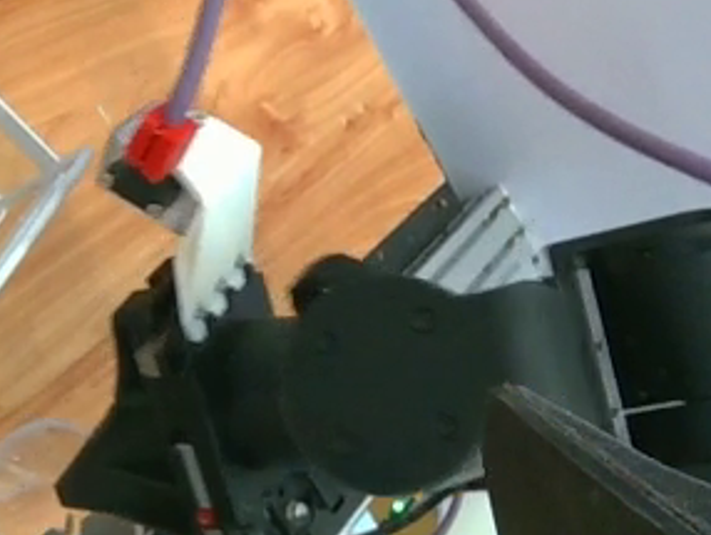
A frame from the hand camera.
distance camera the point at column 689, row 110
[m] Tell me briefly.

Relative to the camera, the point at column 689, row 110 sits at a depth of 0.787m.

is the camera less than 0.4m away from the point at column 329, row 404
Yes or no?

Yes

Let me know the depth of the point at column 498, row 429. [m] Tell me briefly.

The point at column 498, row 429 sits 0.143m from the camera.

Work out how far the point at column 520, row 459 is from the camera's viewpoint. [m] Tell me briefly.

The point at column 520, row 459 is at a depth of 0.134m.

